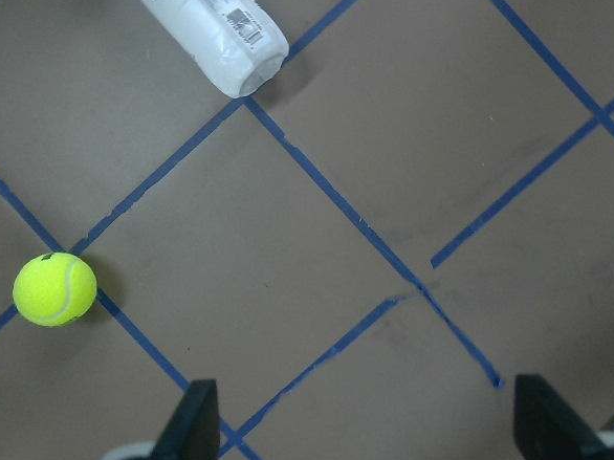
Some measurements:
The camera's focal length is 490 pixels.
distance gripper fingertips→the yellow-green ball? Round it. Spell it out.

thirty-six centimetres

